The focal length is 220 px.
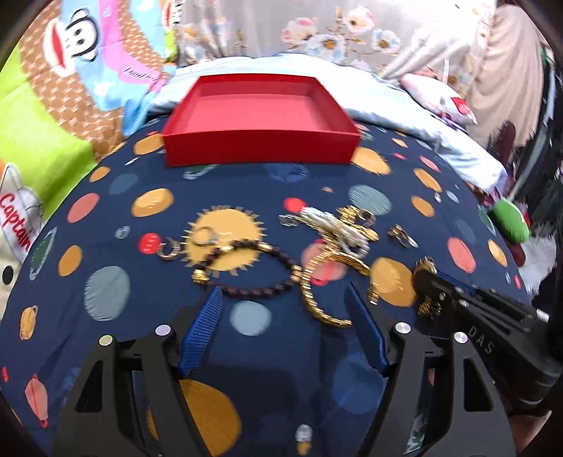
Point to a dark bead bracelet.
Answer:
[260,281]

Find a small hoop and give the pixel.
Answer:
(170, 250)

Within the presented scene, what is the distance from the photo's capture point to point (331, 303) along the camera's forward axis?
0.470ft

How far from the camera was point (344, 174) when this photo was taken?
0.835 feet

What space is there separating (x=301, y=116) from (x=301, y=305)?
12.58 inches

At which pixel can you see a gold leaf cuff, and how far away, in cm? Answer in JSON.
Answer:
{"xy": [310, 300], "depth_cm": 13.8}

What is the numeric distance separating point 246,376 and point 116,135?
0.43 meters

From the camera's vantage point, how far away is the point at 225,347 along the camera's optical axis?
116mm

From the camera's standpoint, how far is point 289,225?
0.622 feet

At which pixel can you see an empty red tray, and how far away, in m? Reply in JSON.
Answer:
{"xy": [260, 140], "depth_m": 0.227}

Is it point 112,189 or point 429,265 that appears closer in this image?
point 429,265

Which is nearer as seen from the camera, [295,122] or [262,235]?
[262,235]

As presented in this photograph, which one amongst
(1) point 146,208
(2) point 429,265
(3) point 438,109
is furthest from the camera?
(3) point 438,109

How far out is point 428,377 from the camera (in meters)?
0.10

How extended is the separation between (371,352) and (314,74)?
0.96 meters

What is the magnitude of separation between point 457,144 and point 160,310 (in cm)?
75.4

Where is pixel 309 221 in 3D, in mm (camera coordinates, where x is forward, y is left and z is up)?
(192, -25, 7)

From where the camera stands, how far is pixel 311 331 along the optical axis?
0.421 ft

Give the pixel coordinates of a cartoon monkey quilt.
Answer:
(55, 113)

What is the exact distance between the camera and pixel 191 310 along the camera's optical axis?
8.1cm

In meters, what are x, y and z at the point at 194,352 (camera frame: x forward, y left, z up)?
(0.067, 0.033, -0.047)

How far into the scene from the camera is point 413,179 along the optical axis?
0.910ft
